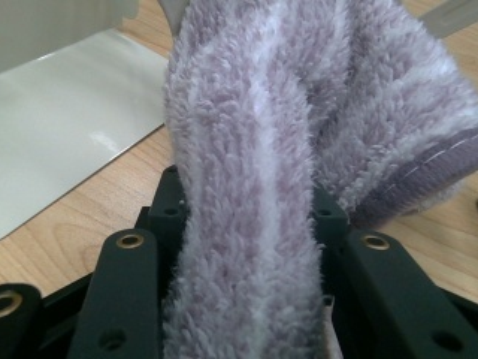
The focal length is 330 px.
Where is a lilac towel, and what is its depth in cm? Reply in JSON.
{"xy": [318, 93], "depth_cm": 9.4}
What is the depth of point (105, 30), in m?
0.21
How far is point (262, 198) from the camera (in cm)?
7.3
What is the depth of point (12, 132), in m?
0.15
